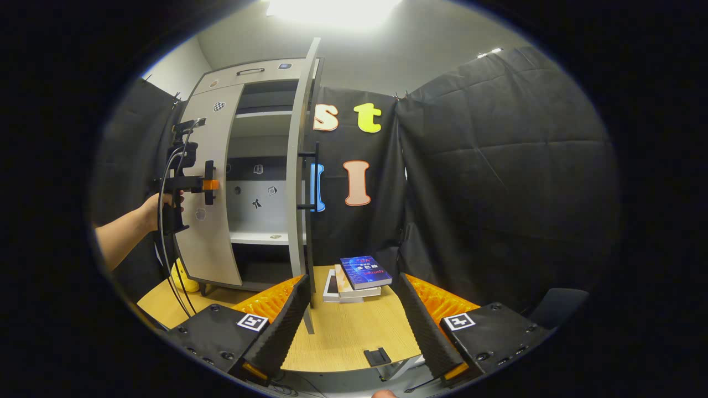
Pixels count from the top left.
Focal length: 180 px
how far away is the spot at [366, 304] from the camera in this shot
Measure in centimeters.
59.5 centimeters
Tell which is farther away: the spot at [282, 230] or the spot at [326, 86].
the spot at [326, 86]
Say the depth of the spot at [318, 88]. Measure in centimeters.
43.8 centimeters
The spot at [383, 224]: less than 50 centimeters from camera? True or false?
false
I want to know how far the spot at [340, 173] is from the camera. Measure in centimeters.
87.6 centimeters
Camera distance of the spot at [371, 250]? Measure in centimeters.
97.5 centimeters
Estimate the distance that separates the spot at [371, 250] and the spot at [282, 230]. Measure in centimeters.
57.5 centimeters
